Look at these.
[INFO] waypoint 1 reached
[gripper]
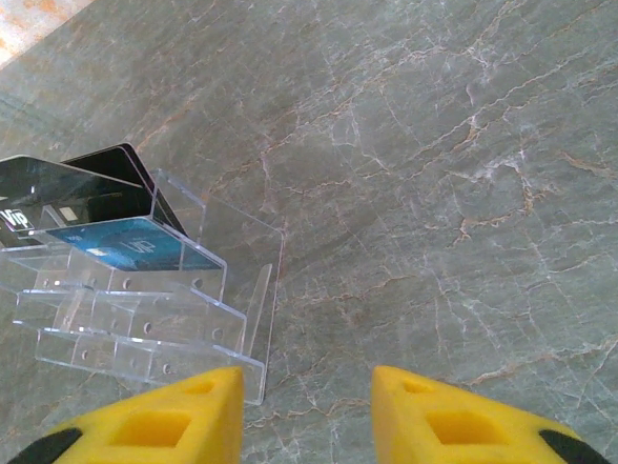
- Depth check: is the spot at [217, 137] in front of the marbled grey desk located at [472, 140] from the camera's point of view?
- No
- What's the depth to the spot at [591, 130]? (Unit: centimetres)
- 18.5cm
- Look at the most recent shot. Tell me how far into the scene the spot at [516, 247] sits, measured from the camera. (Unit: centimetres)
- 18.8cm
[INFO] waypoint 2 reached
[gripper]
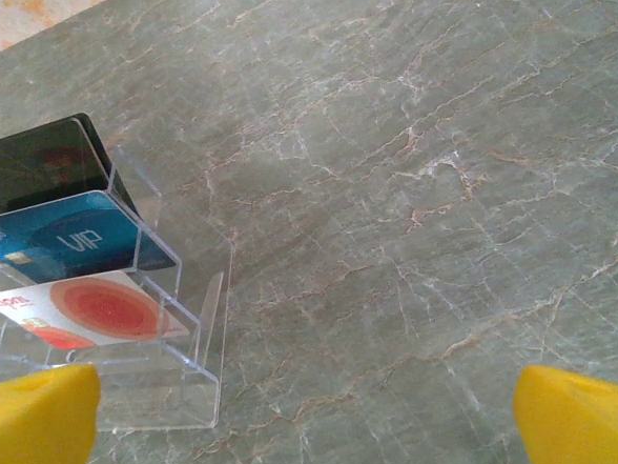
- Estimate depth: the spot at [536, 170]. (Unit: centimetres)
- 20.7cm
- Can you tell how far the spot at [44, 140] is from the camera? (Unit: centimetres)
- 17.1cm
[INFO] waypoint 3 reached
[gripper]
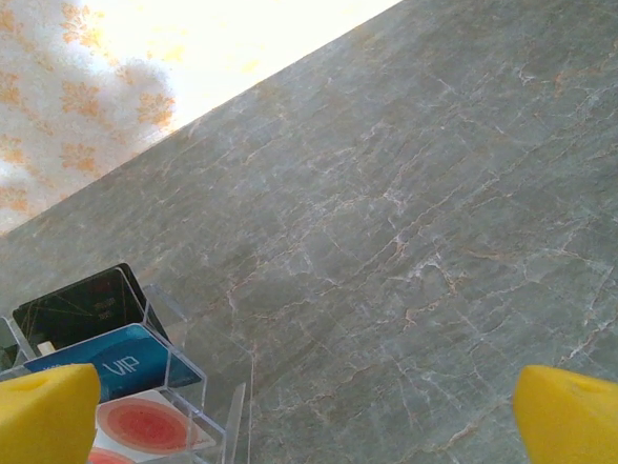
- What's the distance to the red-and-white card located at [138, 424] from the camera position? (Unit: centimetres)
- 22.1cm
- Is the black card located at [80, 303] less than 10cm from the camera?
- No
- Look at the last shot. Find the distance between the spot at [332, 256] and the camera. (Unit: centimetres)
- 30.1cm
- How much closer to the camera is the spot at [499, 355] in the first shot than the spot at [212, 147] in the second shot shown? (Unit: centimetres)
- 11.8cm
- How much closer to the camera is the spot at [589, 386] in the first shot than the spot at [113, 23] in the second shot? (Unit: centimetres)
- 28.6cm
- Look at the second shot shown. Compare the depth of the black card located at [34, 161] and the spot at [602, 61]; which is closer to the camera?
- The black card located at [34, 161]
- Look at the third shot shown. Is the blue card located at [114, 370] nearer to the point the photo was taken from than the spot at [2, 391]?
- No
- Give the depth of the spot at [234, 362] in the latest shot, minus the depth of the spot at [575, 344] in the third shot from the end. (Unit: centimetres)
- 11.8cm
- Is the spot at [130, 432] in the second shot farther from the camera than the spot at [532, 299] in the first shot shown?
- Yes
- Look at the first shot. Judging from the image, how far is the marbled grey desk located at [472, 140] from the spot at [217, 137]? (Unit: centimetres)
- 19.3cm
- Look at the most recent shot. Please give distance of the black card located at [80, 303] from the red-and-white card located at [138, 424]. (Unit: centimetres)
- 7.3cm
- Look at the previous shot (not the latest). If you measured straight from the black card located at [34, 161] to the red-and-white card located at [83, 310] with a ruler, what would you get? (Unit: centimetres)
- 7.1cm
